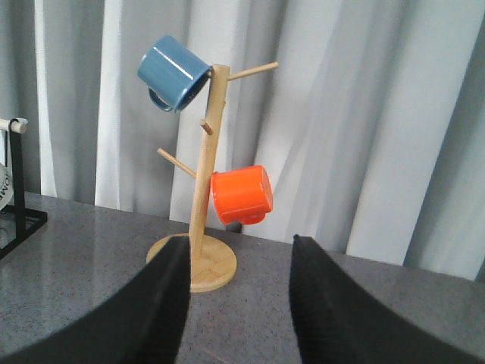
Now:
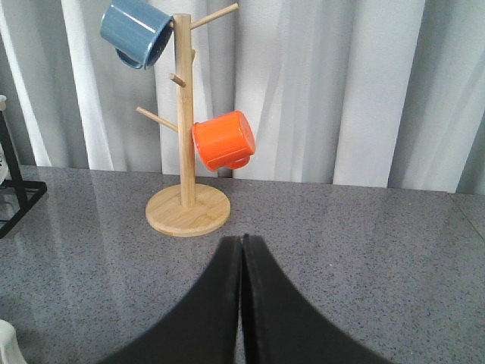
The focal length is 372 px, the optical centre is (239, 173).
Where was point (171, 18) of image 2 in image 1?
[210, 68]
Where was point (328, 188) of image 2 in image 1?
[341, 258]
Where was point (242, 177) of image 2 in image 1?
[251, 234]
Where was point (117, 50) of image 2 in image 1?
[151, 91]
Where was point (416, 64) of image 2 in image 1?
[444, 143]
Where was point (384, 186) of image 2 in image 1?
[400, 263]
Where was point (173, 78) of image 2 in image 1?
[203, 124]
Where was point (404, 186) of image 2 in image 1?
[421, 267]
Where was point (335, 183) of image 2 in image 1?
[348, 253]
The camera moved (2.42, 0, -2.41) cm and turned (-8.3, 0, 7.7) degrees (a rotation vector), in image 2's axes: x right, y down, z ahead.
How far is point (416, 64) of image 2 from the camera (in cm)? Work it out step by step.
In image 1: (444, 143)
Lens distortion: small
Without the rotation = (444, 143) rotated by (8.3, 0, -7.7) degrees = (440, 60)
Shift in x = 440 - 416 = 24 px
Pixels from centre = 440 - 239 = 201 px
Depth = (focal length * move right - pixels from centre * move ahead) / shift = (372 * 2.42 - 201 * (-2.41)) / 24 = (900.24 - (-484.41)) / 24 = 1384.65 / 24 = 57.7 cm
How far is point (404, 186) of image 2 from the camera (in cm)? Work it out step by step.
In image 1: (421, 267)
Lens distortion: small
Without the rotation = (421, 267) rotated by (8.3, 0, -7.7) degrees = (424, 187)
Shift in x = 424 - 404 = 20 px
Pixels from centre = 424 - 239 = 185 px
Depth = (focal length * move right - pixels from centre * move ahead) / shift = (372 * 2.42 - 185 * (-2.41)) / 20 = (900.24 - (-445.85)) / 20 = 1346.09 / 20 = 67.3 cm
